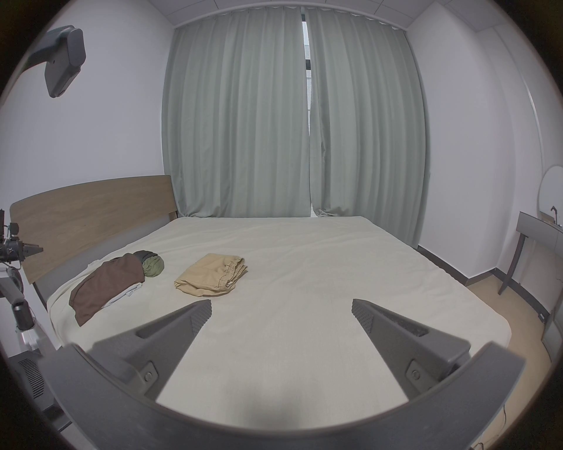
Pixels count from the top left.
> depth of point [209, 130]
Give it in m.
~1.244 m.
> depth of point [291, 110]
Give it in m.
~1.168 m.
> depth of point [229, 182]
Give it in m.
~1.441 m.
> depth of point [269, 98]
Give it in m.
~1.138 m.
